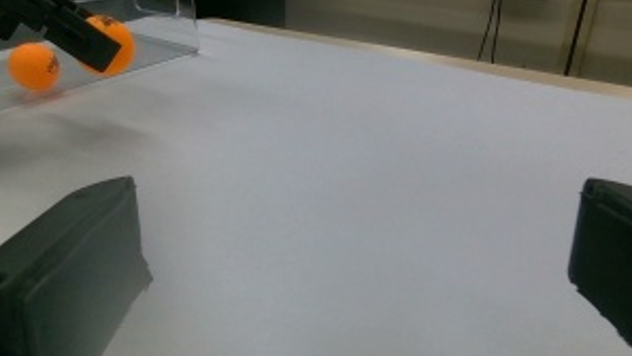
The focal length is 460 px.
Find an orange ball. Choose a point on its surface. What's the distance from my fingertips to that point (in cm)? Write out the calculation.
Where the fingertips would meet: pixel (348, 190), depth ≈ 11.2 cm
Orange ball: pixel (32, 62), depth ≈ 38.3 cm
Ahead = object depth − fingertip depth = 38.3 − 11.2 = 27.1 cm
Right of the fingertips ≈ -24.1 cm
Down from the fingertips ≈ -9.0 cm
Straight-line distance = √(ahead² + right² + down²) = √(27.1² + (-24.1)² + (-9.0)²) = 37.4 cm
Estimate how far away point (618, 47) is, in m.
1.307
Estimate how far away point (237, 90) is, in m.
0.420
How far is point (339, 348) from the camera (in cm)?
17.5
